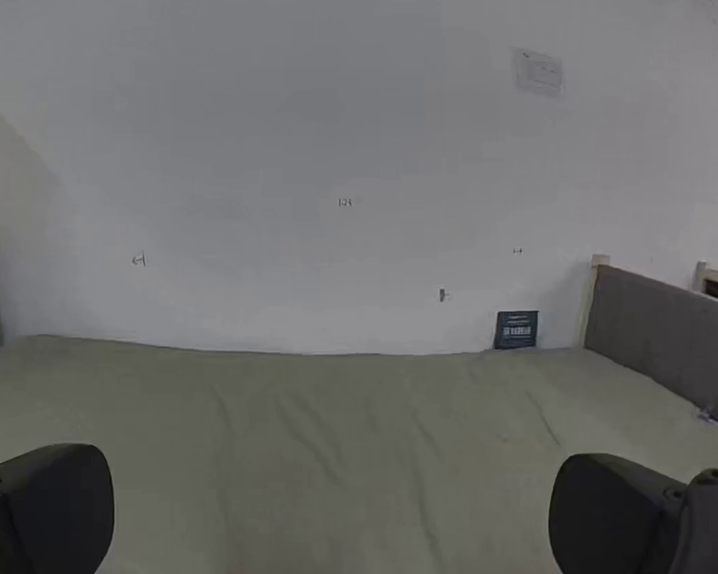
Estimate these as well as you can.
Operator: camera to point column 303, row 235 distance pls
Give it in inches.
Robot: Roughly 45.7 inches.
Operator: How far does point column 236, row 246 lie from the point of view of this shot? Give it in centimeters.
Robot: Point column 236, row 246 sits about 113.4 centimeters away.
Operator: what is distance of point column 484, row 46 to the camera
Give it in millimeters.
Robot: Approximately 1112 millimeters.
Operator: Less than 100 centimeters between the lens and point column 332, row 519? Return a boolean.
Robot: True
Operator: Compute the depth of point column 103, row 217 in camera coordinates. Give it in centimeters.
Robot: I'd estimate 104.2 centimeters.
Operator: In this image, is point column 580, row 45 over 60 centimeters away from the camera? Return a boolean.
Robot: True
